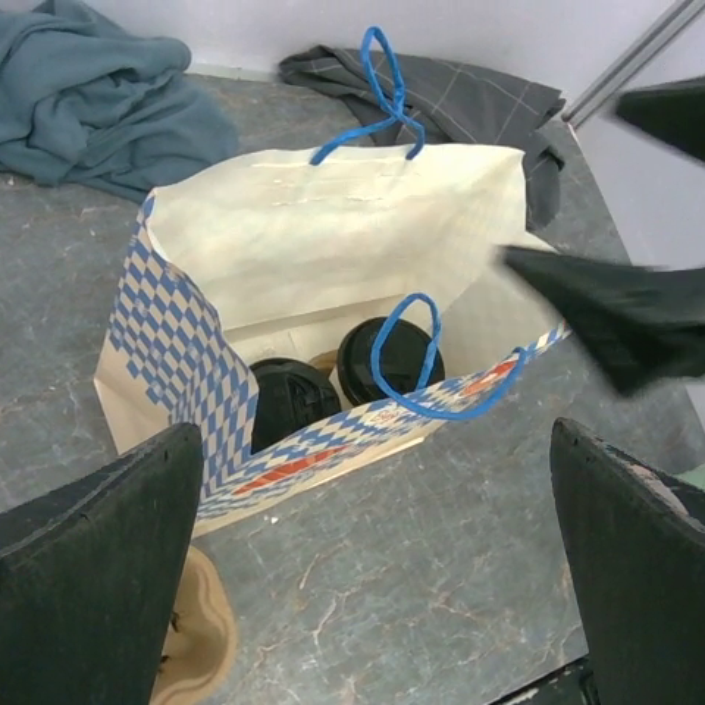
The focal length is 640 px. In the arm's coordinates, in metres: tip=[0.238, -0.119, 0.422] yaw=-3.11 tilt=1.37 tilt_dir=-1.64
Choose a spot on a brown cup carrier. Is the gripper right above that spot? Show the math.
Brown cup carrier: at (200, 645)
Where the gripper would land: (137, 601)
Gap right in the image: about 0.041 m
Gap up in the image: about -0.032 m
Image right, in the arm's axes = (cos(yaw), sin(yaw)) = (cos(-3.11), sin(-3.11)) = (-1.000, -0.032)
Image up, in the arm's axes = (-sin(yaw), cos(yaw)) = (0.032, -1.000)
Move = gap right * image right + gap up * image up = 0.041 * (-1.000, -0.032) + (-0.032) * (0.032, -1.000) = (-0.042, 0.031) m
Goal = tip + move = (0.238, -0.119) + (-0.042, 0.031) = (0.196, -0.088) m
Distance to move = sqrt((-0.042)^2 + 0.031^2) = 0.052 m
Lined up (within 0.02 m)? 0.052 >= 0.02, so no
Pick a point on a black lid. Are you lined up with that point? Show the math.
Black lid: at (404, 351)
Where the gripper would land: (137, 601)
Gap right in the image: about 0.157 m
Gap up in the image: about 0.180 m
Image right, in the arm's axes = (cos(yaw), sin(yaw)) = (cos(-3.11), sin(-3.11)) = (-1.000, -0.032)
Image up, in the arm's axes = (-sin(yaw), cos(yaw)) = (0.032, -1.000)
Move = gap right * image right + gap up * image up = 0.157 * (-1.000, -0.032) + 0.180 * (0.032, -1.000) = (-0.151, -0.185) m
Goal = tip + move = (0.238, -0.119) + (-0.151, -0.185) = (0.087, -0.304) m
Distance to move = sqrt((-0.151)^2 + (-0.185)^2) = 0.239 m
Lined up (within 0.02 m)? 0.239 >= 0.02, so no
